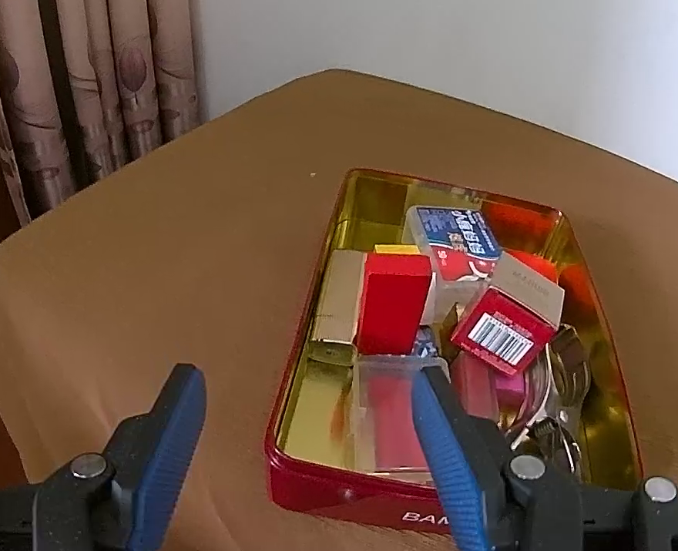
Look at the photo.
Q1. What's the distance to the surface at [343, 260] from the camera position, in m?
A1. 0.32

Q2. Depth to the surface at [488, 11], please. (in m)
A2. 0.58

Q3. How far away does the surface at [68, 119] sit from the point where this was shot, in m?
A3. 0.71

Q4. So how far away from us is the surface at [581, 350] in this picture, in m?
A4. 0.28

